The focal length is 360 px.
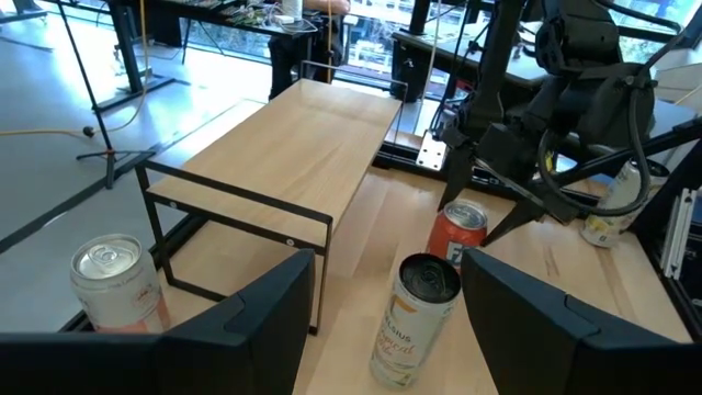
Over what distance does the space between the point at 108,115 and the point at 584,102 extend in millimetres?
2865

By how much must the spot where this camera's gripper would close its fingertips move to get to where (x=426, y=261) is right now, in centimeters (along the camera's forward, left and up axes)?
(21.0, -5.5, -3.5)

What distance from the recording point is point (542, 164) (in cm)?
38.0

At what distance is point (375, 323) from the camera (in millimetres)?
441

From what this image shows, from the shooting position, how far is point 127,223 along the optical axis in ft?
5.44

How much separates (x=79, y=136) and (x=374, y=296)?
2.50 metres

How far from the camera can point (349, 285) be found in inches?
18.97

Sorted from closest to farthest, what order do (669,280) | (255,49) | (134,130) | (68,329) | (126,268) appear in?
1. (126,268)
2. (68,329)
3. (669,280)
4. (134,130)
5. (255,49)

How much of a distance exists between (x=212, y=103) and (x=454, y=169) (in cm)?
271.7

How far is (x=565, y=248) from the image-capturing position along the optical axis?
60.2 centimetres

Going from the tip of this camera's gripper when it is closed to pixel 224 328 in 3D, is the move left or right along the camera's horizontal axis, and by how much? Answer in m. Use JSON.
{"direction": "left", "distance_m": 0.032}

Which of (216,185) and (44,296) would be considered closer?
(216,185)

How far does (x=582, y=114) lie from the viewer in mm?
344

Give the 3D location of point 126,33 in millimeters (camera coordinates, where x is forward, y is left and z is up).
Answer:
(2449, 1587, 1171)

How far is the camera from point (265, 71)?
344.6cm

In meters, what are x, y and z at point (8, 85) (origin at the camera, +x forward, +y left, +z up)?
(2.594, 2.549, 0.857)

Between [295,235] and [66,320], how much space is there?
138.6 centimetres

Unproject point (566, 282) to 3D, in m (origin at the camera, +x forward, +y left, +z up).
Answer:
(0.538, -0.324, -0.124)

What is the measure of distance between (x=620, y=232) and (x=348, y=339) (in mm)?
504

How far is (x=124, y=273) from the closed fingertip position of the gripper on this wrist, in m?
0.30

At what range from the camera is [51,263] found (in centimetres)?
142.8

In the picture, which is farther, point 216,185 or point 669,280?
point 669,280

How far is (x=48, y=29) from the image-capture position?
3.58 meters

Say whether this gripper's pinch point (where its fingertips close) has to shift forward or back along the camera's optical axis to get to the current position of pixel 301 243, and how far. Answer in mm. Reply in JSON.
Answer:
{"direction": "forward", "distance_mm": 226}

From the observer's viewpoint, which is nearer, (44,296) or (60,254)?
(44,296)

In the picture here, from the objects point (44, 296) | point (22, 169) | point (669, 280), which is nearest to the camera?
point (669, 280)

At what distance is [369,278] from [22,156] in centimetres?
240.2
